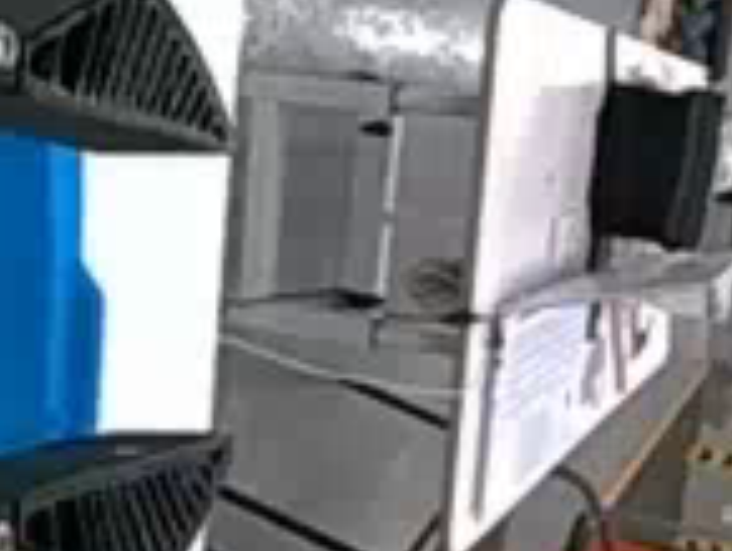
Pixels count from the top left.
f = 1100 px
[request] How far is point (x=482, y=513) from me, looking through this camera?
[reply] Maybe 1.210m.
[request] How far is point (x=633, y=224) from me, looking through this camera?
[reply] Maybe 1.406m.
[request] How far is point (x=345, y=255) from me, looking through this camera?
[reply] Maybe 2.341m.
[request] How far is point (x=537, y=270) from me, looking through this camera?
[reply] Maybe 1.288m.
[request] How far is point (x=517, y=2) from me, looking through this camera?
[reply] Maybe 1.101m.
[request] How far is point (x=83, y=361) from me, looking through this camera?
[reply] Maybe 0.383m.
